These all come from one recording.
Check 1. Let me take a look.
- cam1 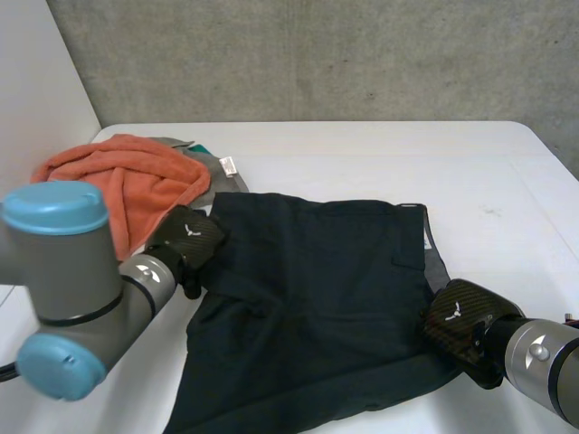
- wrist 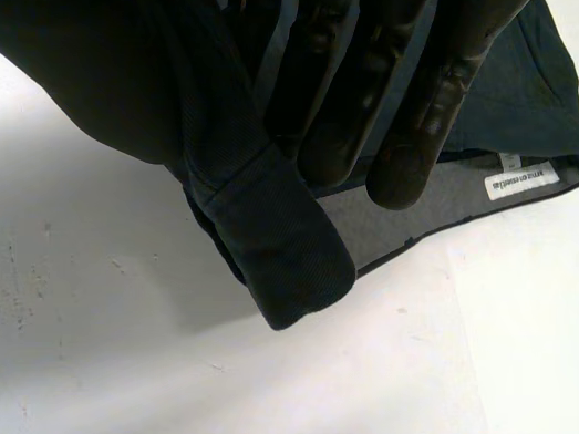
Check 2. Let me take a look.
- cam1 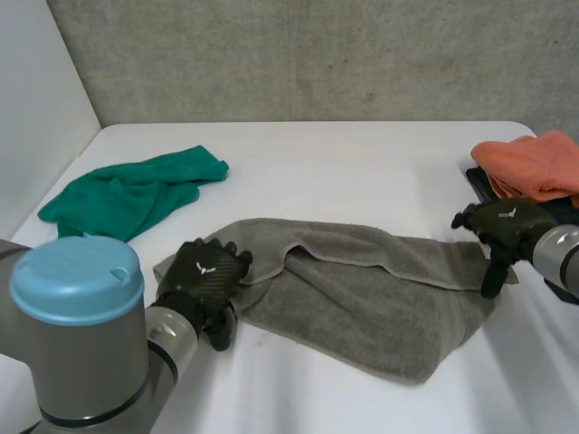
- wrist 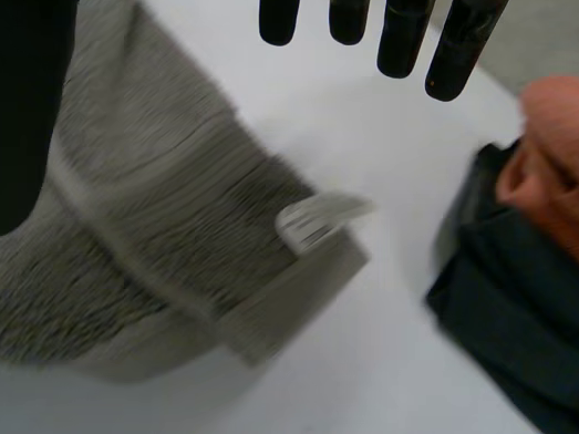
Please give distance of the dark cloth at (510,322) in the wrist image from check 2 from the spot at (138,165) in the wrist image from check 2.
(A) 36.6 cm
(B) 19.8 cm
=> (B)
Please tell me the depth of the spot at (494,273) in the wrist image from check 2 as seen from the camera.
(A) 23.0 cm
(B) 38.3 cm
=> (A)
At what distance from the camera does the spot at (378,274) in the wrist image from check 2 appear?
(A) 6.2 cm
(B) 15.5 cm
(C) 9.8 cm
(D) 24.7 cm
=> (D)
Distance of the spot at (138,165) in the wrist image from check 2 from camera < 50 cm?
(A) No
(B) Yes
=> (B)
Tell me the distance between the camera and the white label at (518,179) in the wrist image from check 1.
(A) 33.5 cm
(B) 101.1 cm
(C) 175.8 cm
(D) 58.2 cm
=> (A)
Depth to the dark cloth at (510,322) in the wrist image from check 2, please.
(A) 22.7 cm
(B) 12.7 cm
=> (A)
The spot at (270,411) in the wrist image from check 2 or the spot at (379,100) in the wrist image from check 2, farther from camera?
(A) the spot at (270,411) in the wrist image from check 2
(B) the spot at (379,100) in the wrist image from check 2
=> (B)
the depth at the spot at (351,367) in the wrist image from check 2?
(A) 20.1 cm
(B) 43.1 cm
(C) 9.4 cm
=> (A)
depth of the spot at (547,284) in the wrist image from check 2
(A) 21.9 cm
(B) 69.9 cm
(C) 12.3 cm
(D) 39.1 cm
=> (A)
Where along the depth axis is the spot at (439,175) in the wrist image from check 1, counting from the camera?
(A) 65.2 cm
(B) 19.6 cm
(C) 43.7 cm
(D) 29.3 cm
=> (D)
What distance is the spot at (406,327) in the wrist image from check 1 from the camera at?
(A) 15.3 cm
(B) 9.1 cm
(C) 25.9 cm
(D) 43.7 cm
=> (C)
